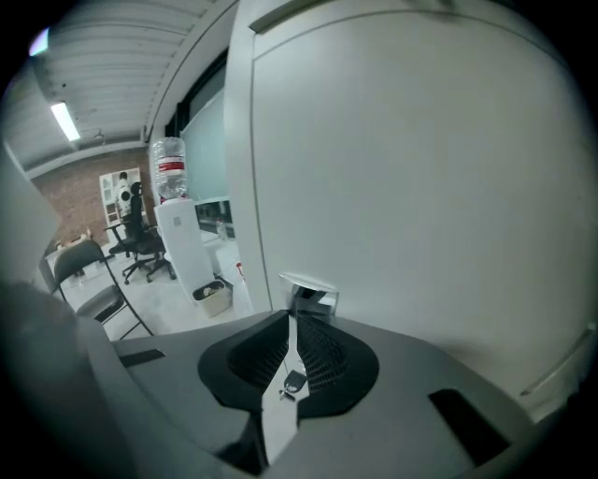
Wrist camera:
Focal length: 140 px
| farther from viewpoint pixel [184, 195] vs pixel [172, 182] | pixel [184, 195] |
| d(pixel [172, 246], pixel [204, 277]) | 38 cm |
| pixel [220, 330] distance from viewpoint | 7 cm |
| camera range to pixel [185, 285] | 95 cm |
